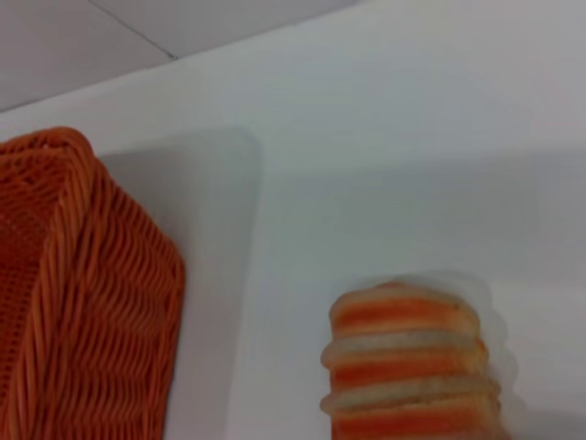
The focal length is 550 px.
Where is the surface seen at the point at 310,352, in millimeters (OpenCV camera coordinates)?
(7, 76, 321)

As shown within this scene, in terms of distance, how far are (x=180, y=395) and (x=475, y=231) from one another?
0.210 meters

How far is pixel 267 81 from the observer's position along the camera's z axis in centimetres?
40.4

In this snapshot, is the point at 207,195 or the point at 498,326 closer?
the point at 498,326

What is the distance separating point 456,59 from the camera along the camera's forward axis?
33.1 cm

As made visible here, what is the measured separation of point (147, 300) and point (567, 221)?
0.760ft

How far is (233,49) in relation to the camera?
43.0 centimetres

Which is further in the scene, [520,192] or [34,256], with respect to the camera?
[34,256]

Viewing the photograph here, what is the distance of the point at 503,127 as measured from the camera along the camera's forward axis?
0.304 meters

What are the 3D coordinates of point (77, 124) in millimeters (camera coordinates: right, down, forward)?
(-203, -89, 513)

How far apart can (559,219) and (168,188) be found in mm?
273

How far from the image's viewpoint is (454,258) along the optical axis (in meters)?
0.295

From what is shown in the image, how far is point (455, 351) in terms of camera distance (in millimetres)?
257

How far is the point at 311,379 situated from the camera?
0.315m

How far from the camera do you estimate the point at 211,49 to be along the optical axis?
43.8 centimetres

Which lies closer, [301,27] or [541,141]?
[541,141]

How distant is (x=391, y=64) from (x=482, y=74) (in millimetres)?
59

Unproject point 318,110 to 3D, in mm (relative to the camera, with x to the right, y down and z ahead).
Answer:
(13, -74, 372)

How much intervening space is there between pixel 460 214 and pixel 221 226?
0.165 m

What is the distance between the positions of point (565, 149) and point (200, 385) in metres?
0.252

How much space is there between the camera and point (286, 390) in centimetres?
32.1
